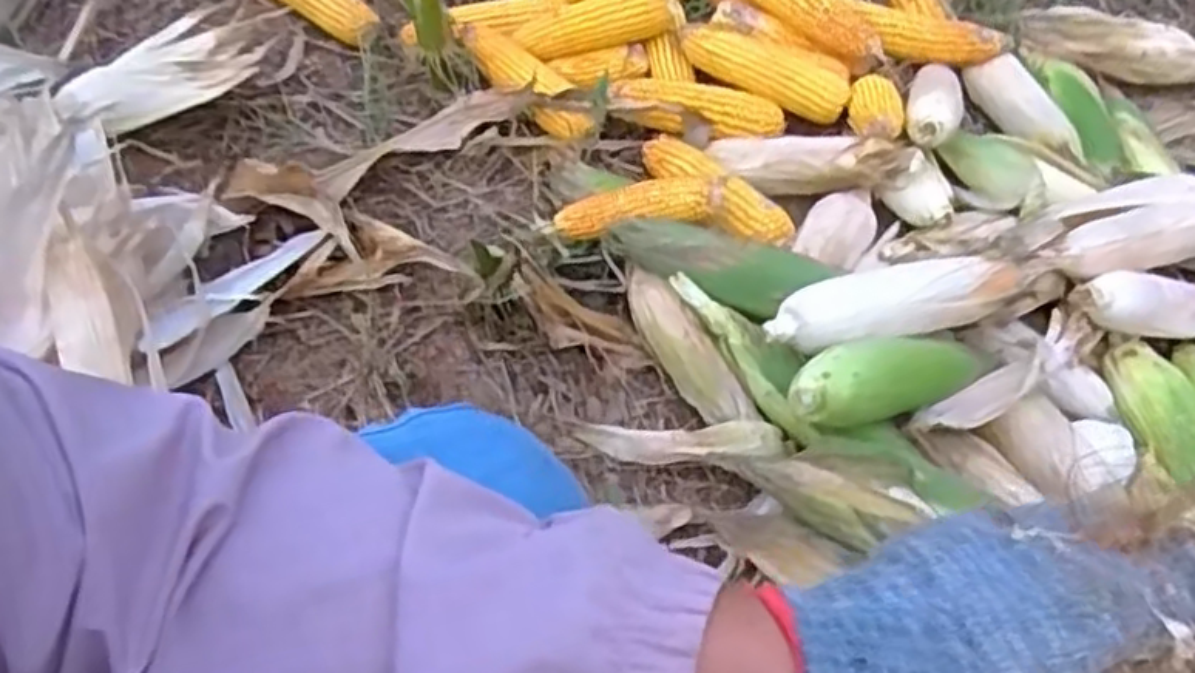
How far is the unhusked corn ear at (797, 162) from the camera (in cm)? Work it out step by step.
Edge pixels: (704, 152), (914, 152)
Actual size: about 22.4 cm
Size in pixels = 914 - 704 = 210 px
Focal length: about 960 px
Distance from the camera = focal length * actual size / size in pixels = 960 * 22.4 / 210 = 102.4 cm
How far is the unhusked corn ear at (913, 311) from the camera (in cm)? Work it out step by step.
Edge pixels: (762, 326), (1030, 279)
Actual size: about 23.9 cm
Size in pixels = sqrt((1030 - 762)^2 + (326 - 279)^2) = 272 px
Distance from the camera = focal length * actual size / size in pixels = 960 * 23.9 / 272 = 84.4 cm
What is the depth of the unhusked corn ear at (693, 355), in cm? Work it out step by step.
Edge pixels: (629, 267), (732, 421)
Actual size: about 17.6 cm
Size in pixels = sqrt((732 - 629)^2 + (421 - 267)^2) = 185 px
Distance from the camera = focal length * actual size / size in pixels = 960 * 17.6 / 185 = 91.3 cm
